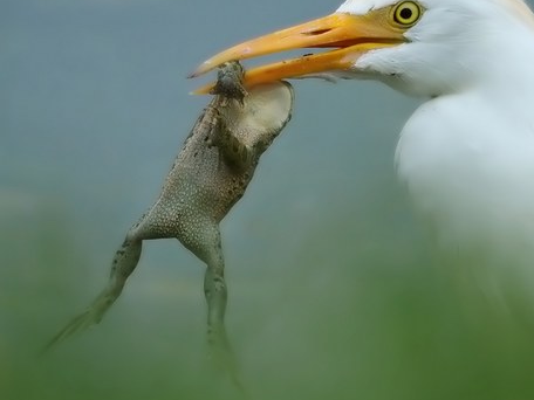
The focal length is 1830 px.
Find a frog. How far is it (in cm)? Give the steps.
Location: (203, 198)
Edges: (46, 350), (257, 85)
Size in pixels = √((257 − 46)² + (350 − 85)²) = 339 px
True size ≈ 11.2 cm
Distance = focal length × true size / size in pixels = 1830 × 11.2 / 339 = 60.5 cm
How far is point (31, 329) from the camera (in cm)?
34.0
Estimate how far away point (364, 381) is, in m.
0.292
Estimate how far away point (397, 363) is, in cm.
29.5
